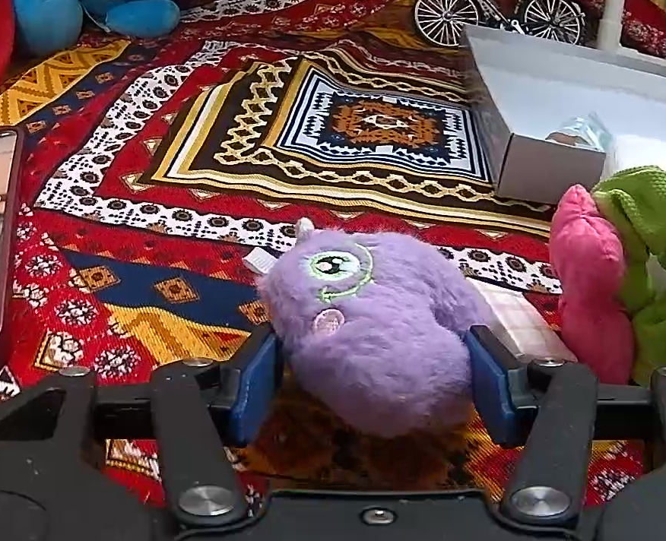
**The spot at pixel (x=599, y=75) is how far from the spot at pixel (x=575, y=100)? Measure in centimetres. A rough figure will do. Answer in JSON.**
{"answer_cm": 6}

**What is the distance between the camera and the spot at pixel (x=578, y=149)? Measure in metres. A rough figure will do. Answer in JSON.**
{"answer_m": 0.25}

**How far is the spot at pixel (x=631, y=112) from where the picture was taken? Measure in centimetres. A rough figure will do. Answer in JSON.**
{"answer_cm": 40}

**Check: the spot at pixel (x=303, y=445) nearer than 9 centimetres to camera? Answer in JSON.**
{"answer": false}

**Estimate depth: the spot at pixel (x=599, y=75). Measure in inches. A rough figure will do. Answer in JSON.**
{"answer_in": 17}

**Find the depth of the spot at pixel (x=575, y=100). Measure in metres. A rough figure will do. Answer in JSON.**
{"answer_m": 0.40}

